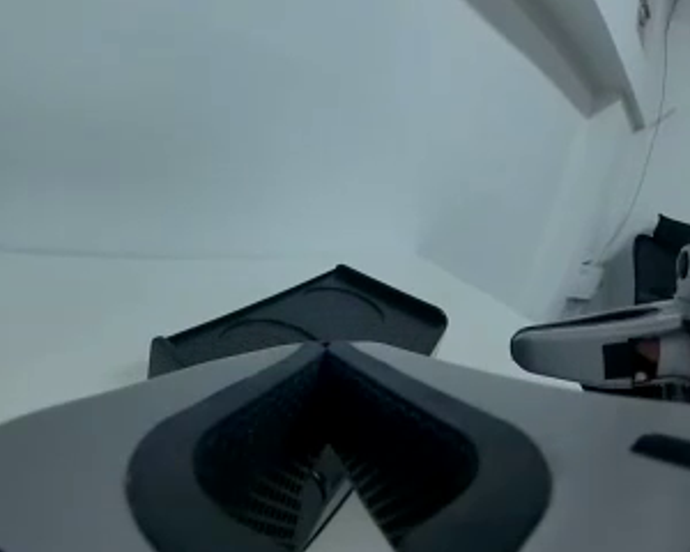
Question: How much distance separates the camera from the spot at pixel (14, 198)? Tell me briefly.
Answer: Roughly 12 inches.

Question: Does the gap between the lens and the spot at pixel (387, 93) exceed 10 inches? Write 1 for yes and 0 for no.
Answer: 1

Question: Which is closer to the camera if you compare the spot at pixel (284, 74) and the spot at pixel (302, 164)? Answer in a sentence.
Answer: The spot at pixel (284, 74) sits closer.

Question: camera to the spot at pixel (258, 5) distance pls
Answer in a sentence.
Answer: The spot at pixel (258, 5) sits about 13 inches away.

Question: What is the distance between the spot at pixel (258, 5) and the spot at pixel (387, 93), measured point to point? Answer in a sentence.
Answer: It's about 11 inches.

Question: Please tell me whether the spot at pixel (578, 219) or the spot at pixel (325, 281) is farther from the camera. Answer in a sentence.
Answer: That would be the spot at pixel (578, 219).

